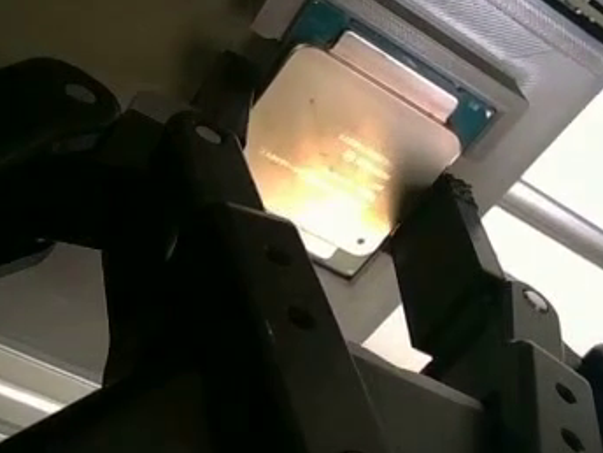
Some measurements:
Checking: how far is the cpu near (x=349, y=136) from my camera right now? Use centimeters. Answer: It's roughly 14.2 cm from the lens.
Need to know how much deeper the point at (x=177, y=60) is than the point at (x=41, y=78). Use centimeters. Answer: About 4.2 cm further away.
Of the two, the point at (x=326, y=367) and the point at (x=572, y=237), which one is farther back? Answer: The more distant is the point at (x=572, y=237).
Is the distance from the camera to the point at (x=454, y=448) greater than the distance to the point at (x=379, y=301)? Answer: No
